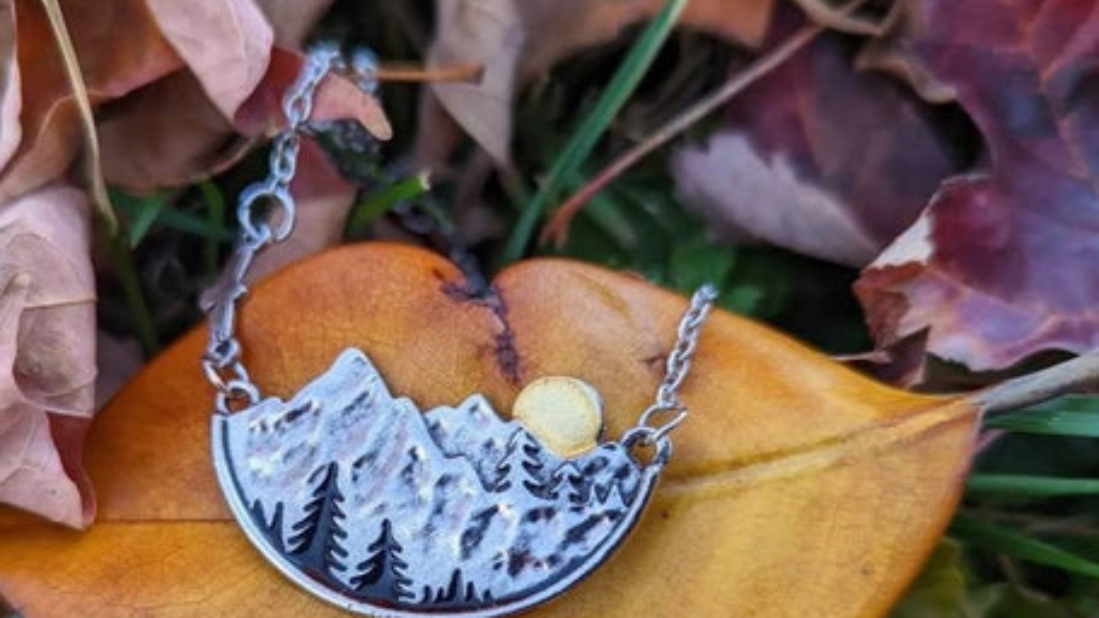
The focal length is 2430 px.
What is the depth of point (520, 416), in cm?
21.5
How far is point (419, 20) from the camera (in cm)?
25.0
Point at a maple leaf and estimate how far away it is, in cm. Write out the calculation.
Position in the image: (812, 160)
Edges: (672, 167), (950, 146)
Apparent span = √((950 − 672)² + (167 − 146)²) = 279 px
Physical span ≈ 2.7 cm
Distance from the camera = focal length × physical span / apparent span = 2430 × 2.7 / 279 = 23.5 cm
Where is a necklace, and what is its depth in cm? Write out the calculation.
Position in the image: (411, 462)
Edges: (208, 312), (600, 563)
Apparent span = √((600 − 208)² + (563 − 312)²) = 465 px
Physical span ≈ 4.1 cm
Distance from the camera = focal length × physical span / apparent span = 2430 × 4.1 / 465 = 21.4 cm
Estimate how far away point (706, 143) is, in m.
0.242
